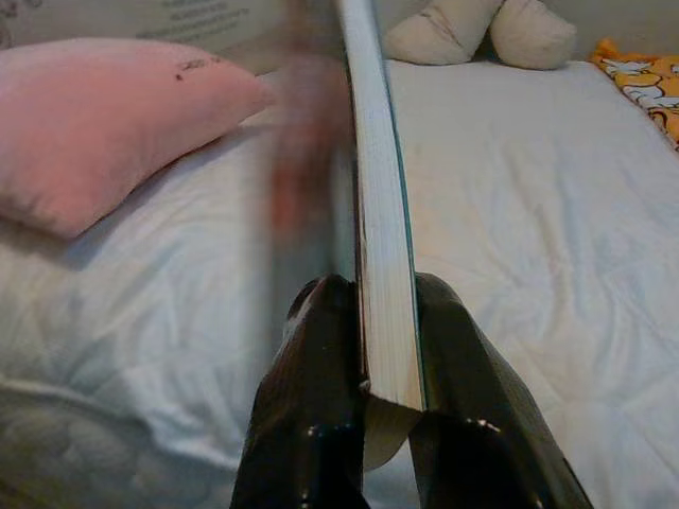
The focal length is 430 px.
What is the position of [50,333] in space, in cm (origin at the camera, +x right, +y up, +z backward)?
(-23.7, -6.7, -35.4)

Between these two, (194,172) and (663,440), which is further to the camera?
(194,172)

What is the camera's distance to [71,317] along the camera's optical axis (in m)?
0.35

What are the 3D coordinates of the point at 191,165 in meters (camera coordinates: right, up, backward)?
(-0.182, 0.106, -0.533)

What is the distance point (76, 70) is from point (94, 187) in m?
0.15

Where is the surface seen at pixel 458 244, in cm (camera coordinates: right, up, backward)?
(11.3, 0.7, -41.0)

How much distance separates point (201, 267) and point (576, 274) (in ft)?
1.08

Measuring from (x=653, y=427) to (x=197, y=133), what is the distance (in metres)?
0.54

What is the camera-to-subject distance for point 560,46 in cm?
105.6

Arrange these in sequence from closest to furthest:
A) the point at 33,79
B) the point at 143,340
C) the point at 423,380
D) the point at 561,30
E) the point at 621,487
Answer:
1. the point at 423,380
2. the point at 621,487
3. the point at 143,340
4. the point at 33,79
5. the point at 561,30

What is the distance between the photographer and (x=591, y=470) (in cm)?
26.9

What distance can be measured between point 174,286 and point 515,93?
2.443 ft

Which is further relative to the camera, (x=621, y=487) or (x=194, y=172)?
(x=194, y=172)

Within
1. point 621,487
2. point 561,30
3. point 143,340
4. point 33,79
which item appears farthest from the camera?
point 561,30

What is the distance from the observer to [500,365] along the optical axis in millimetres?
63

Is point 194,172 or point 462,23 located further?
point 462,23

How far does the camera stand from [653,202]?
48.8 centimetres

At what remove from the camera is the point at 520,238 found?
423mm

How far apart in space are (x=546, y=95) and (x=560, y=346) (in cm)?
67.2

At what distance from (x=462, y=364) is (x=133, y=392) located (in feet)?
1.08

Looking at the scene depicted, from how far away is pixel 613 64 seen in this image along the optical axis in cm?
101.0

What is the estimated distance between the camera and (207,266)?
1.243 ft

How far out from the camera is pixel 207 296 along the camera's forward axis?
357mm
